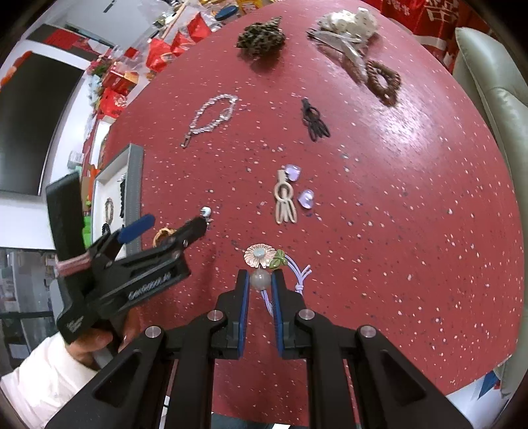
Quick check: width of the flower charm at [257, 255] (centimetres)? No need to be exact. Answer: 2
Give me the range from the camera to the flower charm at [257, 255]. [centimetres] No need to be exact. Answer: 13
